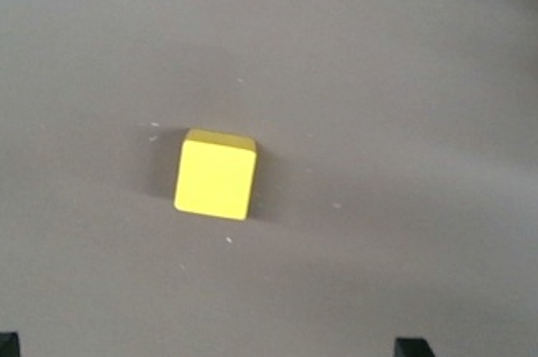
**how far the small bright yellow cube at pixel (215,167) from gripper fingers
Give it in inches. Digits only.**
10.6

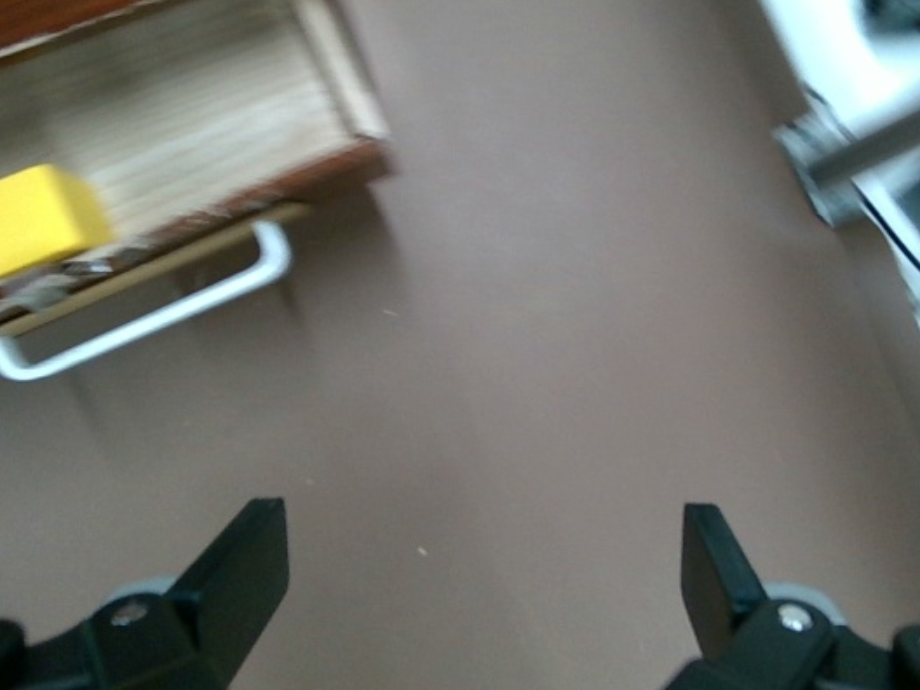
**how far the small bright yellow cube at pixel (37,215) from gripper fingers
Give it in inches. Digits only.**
13.4

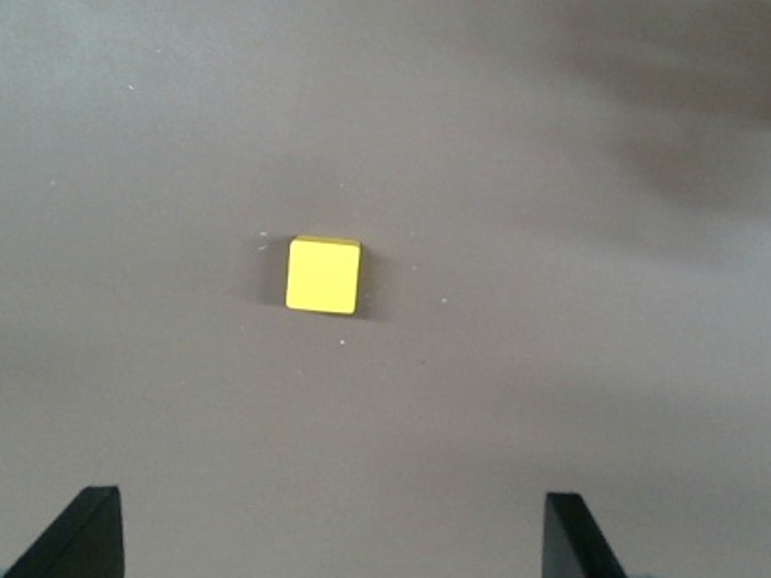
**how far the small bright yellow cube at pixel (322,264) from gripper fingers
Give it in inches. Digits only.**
14.1

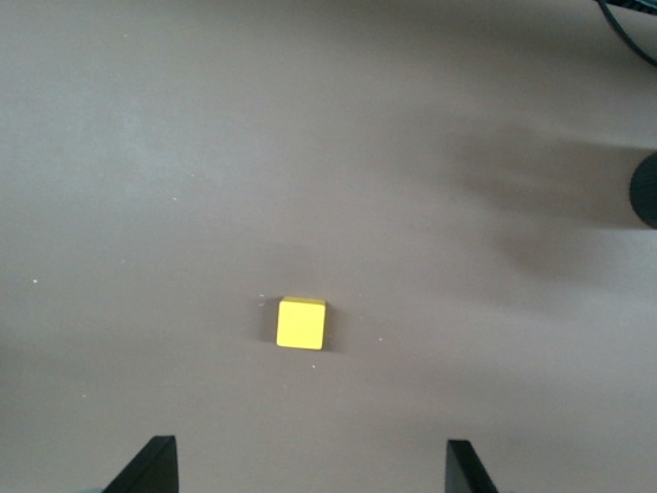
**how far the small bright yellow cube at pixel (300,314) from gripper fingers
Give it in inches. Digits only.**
13.3

